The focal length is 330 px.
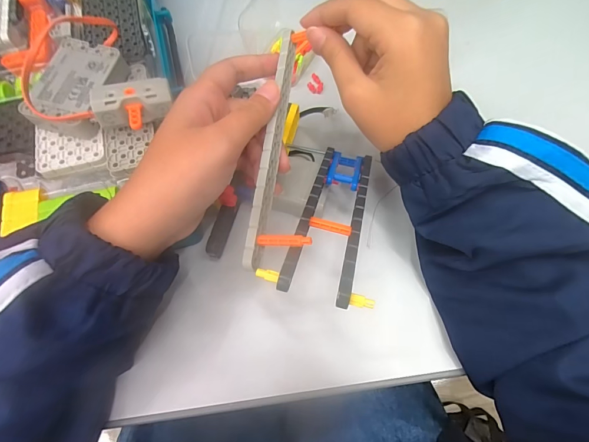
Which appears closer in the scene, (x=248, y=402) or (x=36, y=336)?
(x=36, y=336)

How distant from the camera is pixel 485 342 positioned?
214mm

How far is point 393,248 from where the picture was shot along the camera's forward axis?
0.272m

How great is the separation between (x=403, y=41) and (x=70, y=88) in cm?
24.0

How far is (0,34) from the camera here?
30.0cm

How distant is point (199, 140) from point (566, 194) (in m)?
0.203

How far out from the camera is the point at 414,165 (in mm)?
210

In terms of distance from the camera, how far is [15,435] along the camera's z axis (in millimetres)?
172

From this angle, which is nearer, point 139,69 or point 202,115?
point 202,115

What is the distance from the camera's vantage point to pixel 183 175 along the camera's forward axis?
6.90 inches

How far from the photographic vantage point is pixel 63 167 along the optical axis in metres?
0.249

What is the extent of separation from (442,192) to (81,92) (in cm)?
27.0

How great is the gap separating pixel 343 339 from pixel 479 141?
160 mm

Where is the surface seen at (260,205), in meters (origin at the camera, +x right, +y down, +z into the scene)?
(-0.020, -0.009, 0.193)

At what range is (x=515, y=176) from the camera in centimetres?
18.4

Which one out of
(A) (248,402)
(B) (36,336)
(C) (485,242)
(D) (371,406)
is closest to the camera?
(B) (36,336)

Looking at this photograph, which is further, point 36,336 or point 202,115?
point 202,115

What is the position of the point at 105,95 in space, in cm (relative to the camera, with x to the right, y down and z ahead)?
(-13.3, -8.8, 23.1)

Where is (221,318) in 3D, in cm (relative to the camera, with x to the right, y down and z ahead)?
(-5.6, 7.4, 25.1)

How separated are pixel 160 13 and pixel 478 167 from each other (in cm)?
31.6

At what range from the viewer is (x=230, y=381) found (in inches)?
9.17

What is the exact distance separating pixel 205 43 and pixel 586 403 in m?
0.423

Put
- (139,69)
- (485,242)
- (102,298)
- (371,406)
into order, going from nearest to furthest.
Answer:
(102,298)
(485,242)
(139,69)
(371,406)
